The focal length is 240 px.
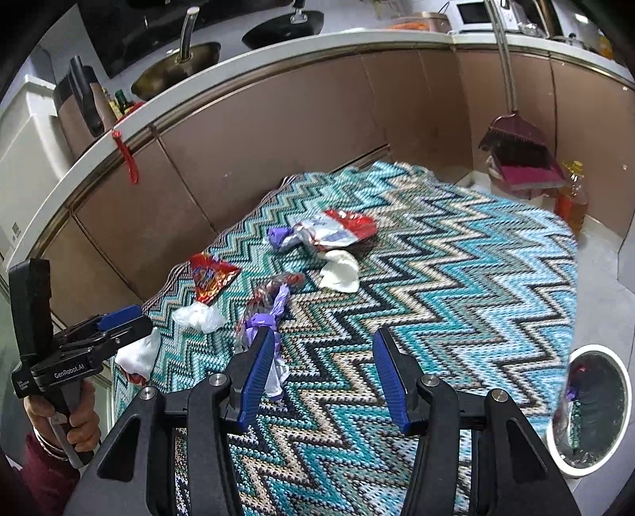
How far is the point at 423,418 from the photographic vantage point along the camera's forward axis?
0.207 feet

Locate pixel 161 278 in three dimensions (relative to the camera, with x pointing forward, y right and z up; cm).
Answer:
(50.2, -39.3, -1.8)

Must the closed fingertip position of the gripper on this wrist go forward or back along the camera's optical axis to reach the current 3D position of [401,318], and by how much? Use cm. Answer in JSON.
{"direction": "forward", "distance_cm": 8.6}

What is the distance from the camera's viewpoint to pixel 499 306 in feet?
0.596

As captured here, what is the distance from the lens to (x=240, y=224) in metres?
0.483

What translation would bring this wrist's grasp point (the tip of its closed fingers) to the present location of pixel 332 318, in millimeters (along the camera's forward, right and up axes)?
(116, 8, -12)

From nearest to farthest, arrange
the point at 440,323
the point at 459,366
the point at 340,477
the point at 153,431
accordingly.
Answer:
the point at 153,431, the point at 340,477, the point at 459,366, the point at 440,323

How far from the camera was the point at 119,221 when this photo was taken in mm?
389

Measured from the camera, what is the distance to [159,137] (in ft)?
1.192

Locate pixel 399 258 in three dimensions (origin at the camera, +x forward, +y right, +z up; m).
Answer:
(0.269, 0.087, 0.014)

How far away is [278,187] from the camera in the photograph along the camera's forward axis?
22.50 inches

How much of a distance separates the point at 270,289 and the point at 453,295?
19.8 cm

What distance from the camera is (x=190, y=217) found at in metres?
0.486

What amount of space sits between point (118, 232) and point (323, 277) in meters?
0.476

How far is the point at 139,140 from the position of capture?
33.9 cm

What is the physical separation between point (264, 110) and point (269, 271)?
388 millimetres

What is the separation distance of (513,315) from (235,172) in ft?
1.840

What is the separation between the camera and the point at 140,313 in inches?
8.79

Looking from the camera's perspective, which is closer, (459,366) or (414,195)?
(459,366)

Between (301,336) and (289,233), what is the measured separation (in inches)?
6.35

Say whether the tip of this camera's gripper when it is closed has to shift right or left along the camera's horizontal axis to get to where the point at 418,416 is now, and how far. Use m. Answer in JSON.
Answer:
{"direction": "right", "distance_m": 0.030}

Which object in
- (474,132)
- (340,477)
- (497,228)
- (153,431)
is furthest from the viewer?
(474,132)

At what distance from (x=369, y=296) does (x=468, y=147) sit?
114.2 cm

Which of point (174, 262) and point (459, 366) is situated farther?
point (174, 262)

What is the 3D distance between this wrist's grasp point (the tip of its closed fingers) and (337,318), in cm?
11.6

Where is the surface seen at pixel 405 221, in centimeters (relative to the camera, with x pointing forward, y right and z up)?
(31.0, 10.9, 6.6)

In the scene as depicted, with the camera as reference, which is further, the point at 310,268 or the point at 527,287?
the point at 310,268
